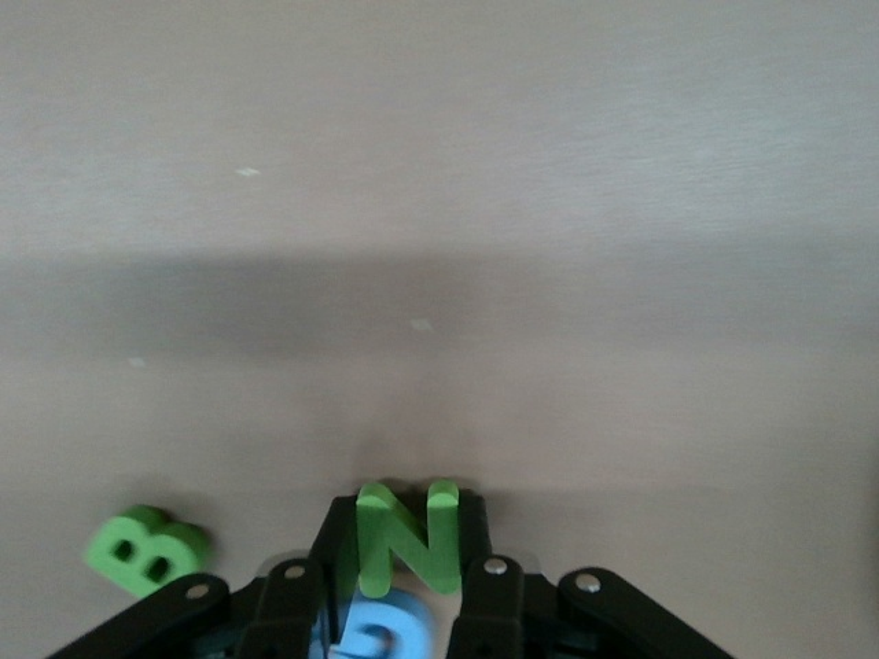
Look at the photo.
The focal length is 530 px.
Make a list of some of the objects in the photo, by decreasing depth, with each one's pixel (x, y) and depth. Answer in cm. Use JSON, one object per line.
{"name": "blue number 5", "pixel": [397, 625], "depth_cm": 16.1}
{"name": "green letter B", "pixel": [139, 549], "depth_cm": 16.0}

